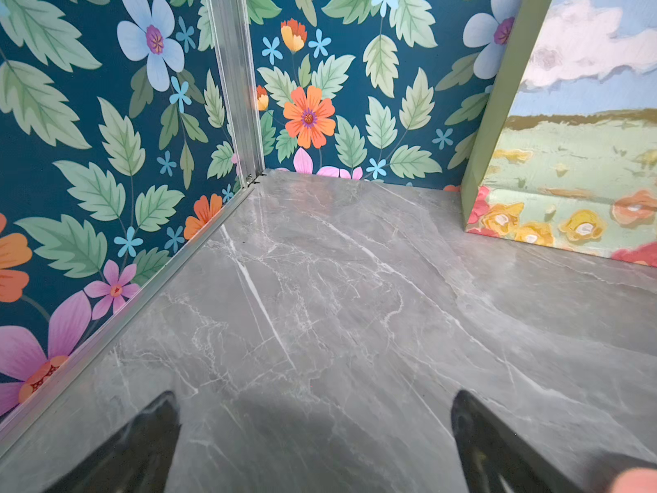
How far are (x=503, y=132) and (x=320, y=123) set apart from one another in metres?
0.264

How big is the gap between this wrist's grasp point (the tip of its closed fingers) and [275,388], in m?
0.112

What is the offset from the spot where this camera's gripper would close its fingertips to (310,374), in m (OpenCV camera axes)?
(-0.009, 0.036, 0.107)

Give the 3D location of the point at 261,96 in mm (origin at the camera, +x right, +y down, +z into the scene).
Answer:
(-110, -228, 446)

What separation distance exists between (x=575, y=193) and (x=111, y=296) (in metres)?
0.492

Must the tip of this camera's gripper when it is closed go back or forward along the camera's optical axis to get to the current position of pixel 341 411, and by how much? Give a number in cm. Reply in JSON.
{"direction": "forward", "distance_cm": 8.8}

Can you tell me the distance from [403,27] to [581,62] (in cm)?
20.5

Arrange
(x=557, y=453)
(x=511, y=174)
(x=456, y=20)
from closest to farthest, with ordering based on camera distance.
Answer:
(x=557, y=453), (x=511, y=174), (x=456, y=20)

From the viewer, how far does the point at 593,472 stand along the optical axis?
0.530 feet

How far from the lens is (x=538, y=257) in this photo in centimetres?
30.4

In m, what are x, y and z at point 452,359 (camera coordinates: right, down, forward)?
(0.093, 0.080, 0.211)

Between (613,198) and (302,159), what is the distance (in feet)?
1.297

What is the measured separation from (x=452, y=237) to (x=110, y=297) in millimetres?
392

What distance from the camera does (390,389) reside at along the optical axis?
0.633 feet

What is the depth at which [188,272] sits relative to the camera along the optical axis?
0.277 metres

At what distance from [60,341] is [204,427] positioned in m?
0.193

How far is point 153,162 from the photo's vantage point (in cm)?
32.4

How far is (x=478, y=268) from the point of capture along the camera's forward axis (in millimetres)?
289

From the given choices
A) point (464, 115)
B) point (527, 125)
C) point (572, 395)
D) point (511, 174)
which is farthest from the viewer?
point (464, 115)

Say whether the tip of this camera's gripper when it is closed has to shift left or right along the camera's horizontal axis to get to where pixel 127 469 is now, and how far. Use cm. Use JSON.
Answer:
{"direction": "left", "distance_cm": 4.2}

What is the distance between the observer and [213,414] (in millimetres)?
178

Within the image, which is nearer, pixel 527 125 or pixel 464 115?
pixel 527 125

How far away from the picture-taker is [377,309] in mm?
245

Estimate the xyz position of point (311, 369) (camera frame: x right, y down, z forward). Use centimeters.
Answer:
(-1.3, 8.6, 20.3)

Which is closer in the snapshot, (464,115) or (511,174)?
(511,174)

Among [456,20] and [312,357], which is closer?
[312,357]

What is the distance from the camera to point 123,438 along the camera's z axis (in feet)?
0.518
